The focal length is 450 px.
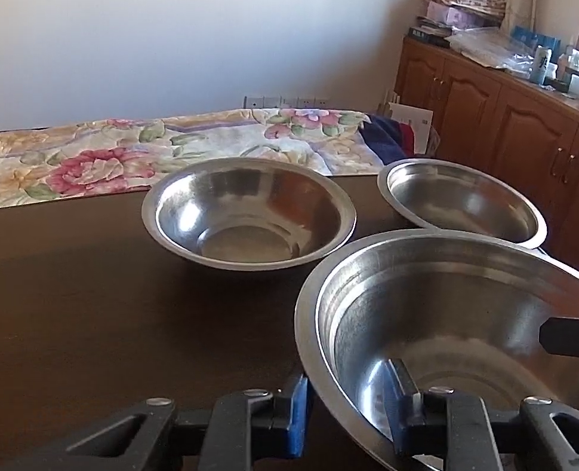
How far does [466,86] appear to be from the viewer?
1.56 metres

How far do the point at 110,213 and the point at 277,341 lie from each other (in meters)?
0.17

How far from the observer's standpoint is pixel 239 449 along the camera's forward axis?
74 mm

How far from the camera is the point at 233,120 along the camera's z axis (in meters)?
1.22

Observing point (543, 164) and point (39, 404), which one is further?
point (543, 164)

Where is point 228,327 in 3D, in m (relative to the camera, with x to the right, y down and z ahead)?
(-0.033, 0.048, 0.232)

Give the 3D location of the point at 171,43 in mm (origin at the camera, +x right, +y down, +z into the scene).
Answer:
(-518, -812, 1718)

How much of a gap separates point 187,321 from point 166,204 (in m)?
0.08

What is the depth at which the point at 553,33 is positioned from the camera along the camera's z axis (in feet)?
4.83

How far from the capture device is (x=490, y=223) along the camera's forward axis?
324 millimetres

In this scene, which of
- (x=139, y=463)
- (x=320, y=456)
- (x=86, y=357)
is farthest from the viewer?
(x=86, y=357)

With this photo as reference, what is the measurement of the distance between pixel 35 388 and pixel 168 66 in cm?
182.2

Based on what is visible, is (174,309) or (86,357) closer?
(86,357)

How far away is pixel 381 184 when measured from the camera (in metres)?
0.30

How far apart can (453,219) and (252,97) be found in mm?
1759

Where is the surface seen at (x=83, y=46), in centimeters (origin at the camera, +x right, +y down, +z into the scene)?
(-88.9, -79.5, 160.9)

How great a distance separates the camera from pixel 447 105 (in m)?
1.70

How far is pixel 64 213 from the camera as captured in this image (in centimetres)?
31.1

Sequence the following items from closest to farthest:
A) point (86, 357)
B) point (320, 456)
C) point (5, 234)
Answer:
1. point (320, 456)
2. point (86, 357)
3. point (5, 234)

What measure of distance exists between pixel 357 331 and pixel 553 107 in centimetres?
131.4

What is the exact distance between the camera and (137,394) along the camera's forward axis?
190mm

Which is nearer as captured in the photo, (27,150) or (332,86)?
(27,150)

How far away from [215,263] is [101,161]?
0.89 metres
